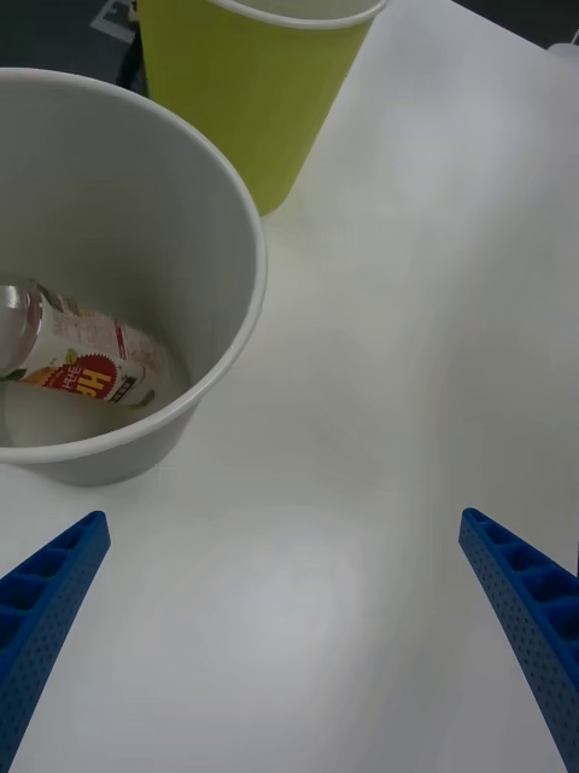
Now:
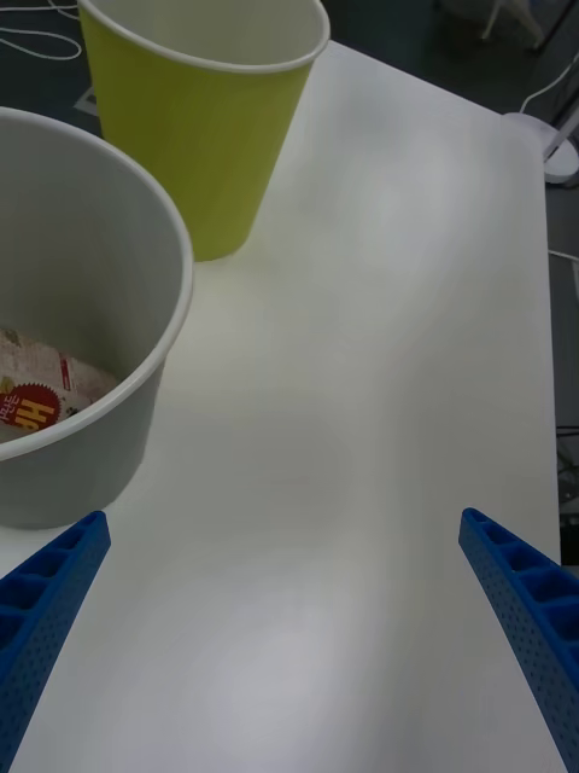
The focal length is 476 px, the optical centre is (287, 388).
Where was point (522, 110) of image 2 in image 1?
[574, 41]
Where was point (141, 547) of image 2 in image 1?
[188, 505]
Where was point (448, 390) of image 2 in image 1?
[482, 360]
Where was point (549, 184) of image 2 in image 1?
out of view
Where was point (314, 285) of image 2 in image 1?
[354, 248]
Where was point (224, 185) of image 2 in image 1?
[273, 145]
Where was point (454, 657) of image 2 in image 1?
[472, 614]
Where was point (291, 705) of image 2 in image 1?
[323, 651]
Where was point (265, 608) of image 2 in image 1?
[302, 564]
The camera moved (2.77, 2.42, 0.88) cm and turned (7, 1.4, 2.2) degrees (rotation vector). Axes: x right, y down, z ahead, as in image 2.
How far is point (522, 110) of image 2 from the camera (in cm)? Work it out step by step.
Match in image 1: (574, 41)
Lens distortion: small
With the camera's turn undone = (574, 41) rotated by (-7, -1.4, -2.2) degrees = (526, 118)
Disparity in y = 118 - 110 = 8 px, too small to triangulate
Estimated depth: about 256.4 cm
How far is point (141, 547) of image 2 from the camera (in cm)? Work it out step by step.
Match in image 1: (188, 505)
Lens distortion: small
With the camera's turn undone = (188, 505) rotated by (-7, -1.4, -2.2) degrees = (178, 574)
Disparity in x = 178 - 141 = 37 px
Pixels from centre = 178 - 287 = -109 px
Depth = (focal length * move right - pixels from centre * move ahead) / disparity = (476 * 2.77 - (-109) * 0.88) / 37 = (1318.52 - (-95.92)) / 37 = 1414.44 / 37 = 38.2 cm
